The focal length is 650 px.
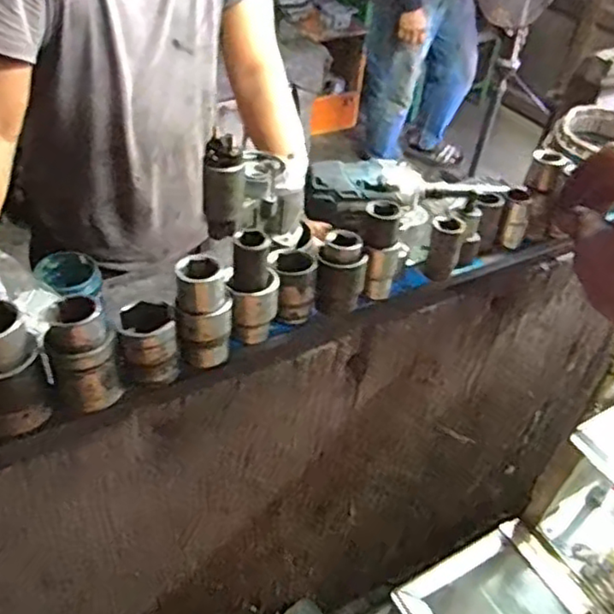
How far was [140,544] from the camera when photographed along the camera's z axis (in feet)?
1.428

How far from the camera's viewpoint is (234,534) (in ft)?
1.621

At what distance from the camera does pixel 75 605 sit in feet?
1.429

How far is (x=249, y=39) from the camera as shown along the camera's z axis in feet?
3.542

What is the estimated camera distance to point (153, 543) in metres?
0.444

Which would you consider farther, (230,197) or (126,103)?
(126,103)

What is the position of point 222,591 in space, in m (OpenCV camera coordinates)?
(-0.071, 0.240, 0.541)

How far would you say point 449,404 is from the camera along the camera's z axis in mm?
557

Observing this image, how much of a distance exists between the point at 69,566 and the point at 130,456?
9.9 cm

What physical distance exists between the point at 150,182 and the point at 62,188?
6.43 inches

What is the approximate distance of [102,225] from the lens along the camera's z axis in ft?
3.746

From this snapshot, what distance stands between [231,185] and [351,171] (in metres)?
0.179

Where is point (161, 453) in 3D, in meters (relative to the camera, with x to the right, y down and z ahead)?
(-0.088, 0.089, 0.387)

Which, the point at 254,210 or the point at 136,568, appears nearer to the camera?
the point at 136,568

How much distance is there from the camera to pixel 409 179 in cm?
73.8

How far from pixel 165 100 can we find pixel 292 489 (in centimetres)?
74.5

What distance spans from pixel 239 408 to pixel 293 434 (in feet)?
0.210

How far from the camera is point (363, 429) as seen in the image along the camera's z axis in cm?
50.2

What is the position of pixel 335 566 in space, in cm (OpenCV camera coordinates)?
(2.8, 25.5, 63.8)

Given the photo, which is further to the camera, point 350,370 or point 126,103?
point 126,103

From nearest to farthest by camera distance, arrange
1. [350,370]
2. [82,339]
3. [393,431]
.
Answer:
[82,339], [350,370], [393,431]

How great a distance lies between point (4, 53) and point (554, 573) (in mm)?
869

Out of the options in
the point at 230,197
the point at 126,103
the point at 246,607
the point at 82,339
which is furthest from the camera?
the point at 126,103
